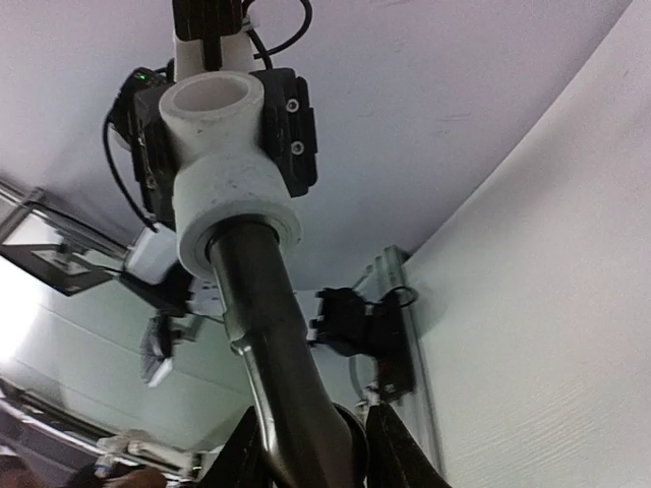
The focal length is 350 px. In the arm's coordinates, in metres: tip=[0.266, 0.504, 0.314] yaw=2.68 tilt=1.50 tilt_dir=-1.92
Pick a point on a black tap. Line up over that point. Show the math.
Black tap: pixel (271, 334)
Where the gripper would land: (621, 458)
Gap right in the picture ~ 0.021 m (measured in the arm's xy plane; from this camera angle, the point appears left of the landing spot)
Gap up in the picture ~ 0.005 m
Picture right, in the arm's axes = (cos(yaw), sin(yaw)) = (cos(2.68), sin(2.68)) = (-0.895, 0.445)
Picture up, in the arm's axes = (-sin(yaw), cos(yaw)) = (-0.445, -0.895)
Move = gap right * picture right + gap up * picture up = 0.021 * (-0.895, 0.445) + 0.005 * (-0.445, -0.895) = (-0.021, 0.005) m
Goal = tip + move = (0.266, 0.504) + (-0.021, 0.005) = (0.245, 0.509) m
Length of the move = sqrt((-0.021)**2 + 0.005**2) = 0.022 m
Lined up already (within 0.02 m)? 0.022 >= 0.02, so no
